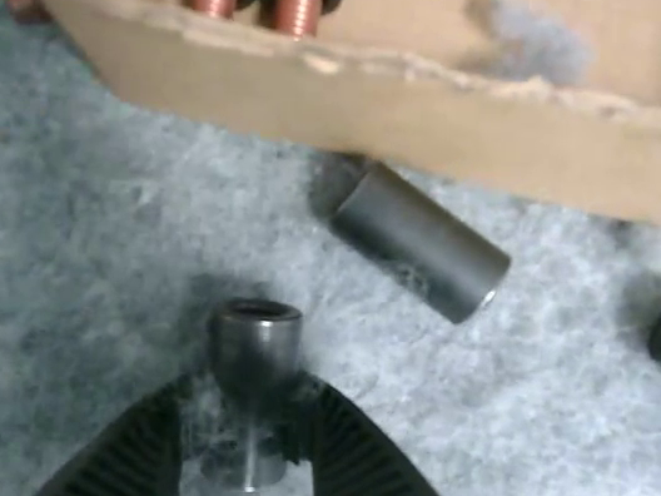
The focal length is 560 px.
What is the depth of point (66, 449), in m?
0.118
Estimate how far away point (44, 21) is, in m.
0.130
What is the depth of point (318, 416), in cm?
11.0
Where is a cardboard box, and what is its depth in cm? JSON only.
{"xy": [462, 128], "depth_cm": 9.9}
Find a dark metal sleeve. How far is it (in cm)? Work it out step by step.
Pixel: (392, 222)
Edges: (351, 192), (491, 297)
Span in pixels = √((491 − 351)² + (297 − 192)²) = 175 px
Actual span ≈ 3.5 cm
Depth = focal length × actual span / span in pixels = 560 × 3.5 / 175 = 11.2 cm
